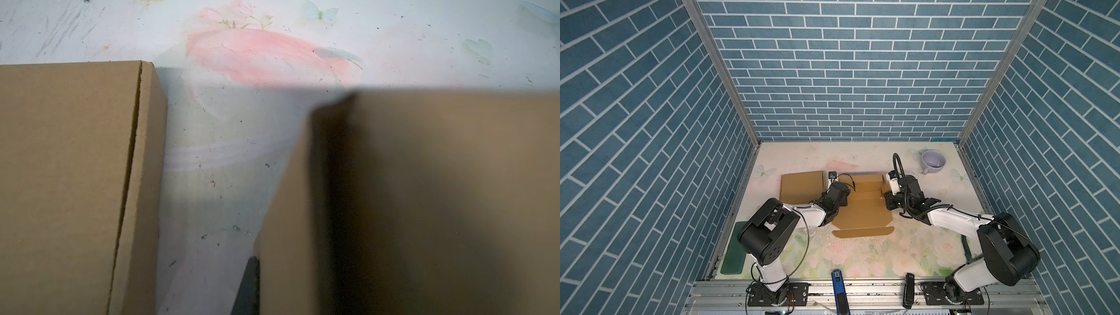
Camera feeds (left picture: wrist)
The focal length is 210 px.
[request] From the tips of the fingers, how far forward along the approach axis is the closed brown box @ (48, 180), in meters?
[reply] 0.03 m
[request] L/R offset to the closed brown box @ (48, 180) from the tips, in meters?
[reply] 0.11 m left
